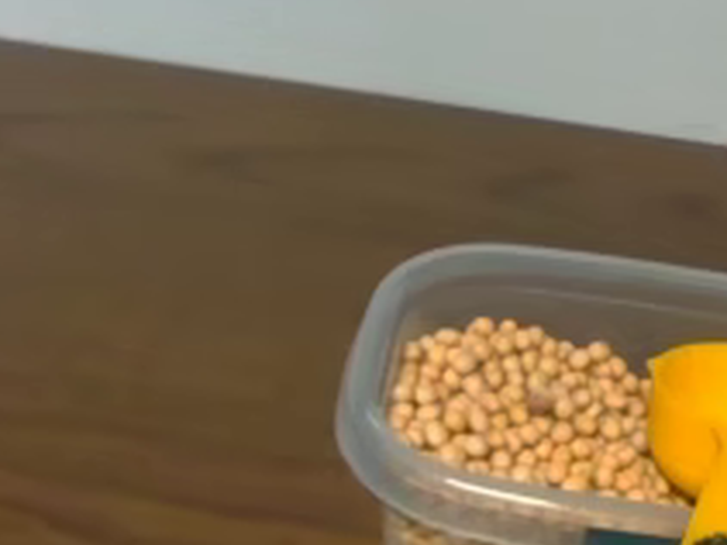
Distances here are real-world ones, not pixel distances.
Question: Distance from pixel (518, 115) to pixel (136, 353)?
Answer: Best guess: 0.284 meters.

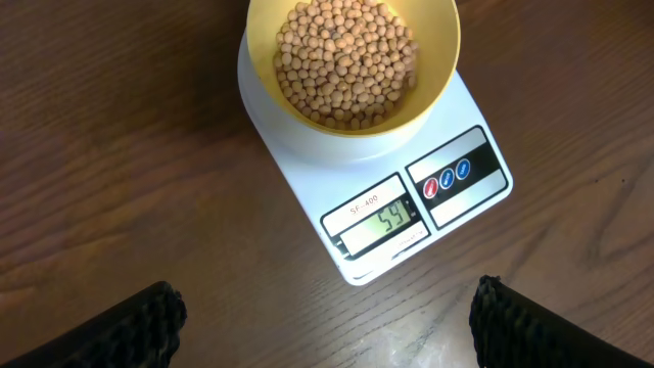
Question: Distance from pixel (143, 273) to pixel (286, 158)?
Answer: Best guess: 0.141 meters.

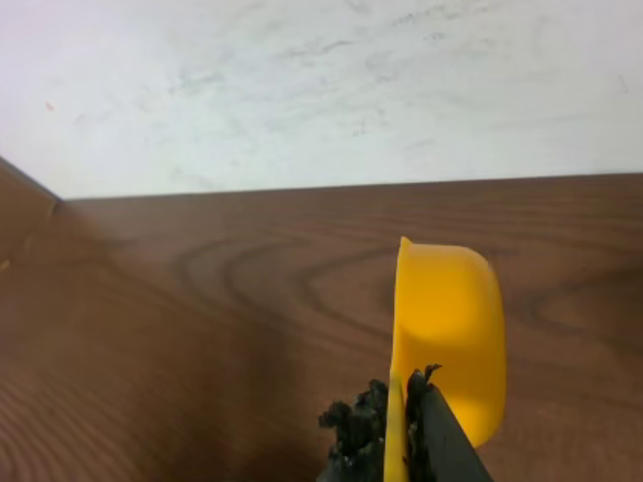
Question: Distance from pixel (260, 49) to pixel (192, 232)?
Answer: Best guess: 0.282 meters.

